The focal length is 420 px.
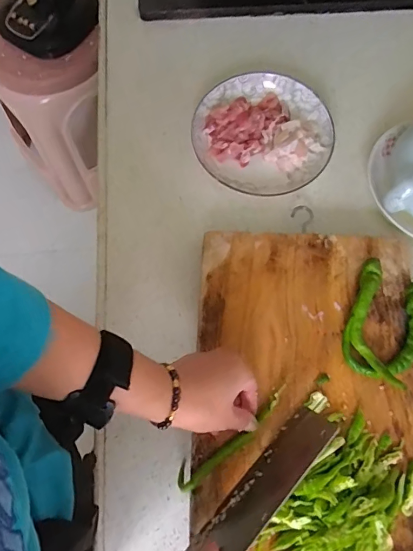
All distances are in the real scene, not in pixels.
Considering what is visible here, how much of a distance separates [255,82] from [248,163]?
11.4 centimetres

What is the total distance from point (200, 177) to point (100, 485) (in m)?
0.380

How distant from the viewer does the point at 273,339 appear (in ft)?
1.499

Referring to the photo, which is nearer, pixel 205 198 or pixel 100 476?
pixel 100 476

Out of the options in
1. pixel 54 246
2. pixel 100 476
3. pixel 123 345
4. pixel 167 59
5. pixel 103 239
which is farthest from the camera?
pixel 54 246

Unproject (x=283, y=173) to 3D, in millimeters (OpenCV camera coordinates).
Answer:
(98, -130, 538)

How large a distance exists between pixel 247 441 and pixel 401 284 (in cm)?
24.3

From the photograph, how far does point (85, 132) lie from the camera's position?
42.29 inches

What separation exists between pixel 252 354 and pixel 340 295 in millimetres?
119

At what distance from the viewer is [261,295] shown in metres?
0.472

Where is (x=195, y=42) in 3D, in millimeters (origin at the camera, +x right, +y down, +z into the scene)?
(-16, -337, 612)

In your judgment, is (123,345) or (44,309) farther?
(123,345)

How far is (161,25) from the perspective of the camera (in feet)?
2.026

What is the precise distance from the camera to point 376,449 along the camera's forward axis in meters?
0.421

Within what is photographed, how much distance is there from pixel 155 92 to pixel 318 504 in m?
0.543

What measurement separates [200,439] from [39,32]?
2.981ft

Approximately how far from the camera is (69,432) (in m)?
0.367

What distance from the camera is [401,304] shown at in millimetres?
471

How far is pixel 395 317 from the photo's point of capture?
468 mm

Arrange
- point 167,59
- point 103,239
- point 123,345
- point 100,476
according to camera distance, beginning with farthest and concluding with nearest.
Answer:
point 167,59, point 103,239, point 100,476, point 123,345

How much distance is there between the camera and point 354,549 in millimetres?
381

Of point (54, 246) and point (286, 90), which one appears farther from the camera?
point (54, 246)

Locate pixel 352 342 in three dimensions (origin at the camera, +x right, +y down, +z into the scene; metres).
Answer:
(0.153, 0.070, 0.443)
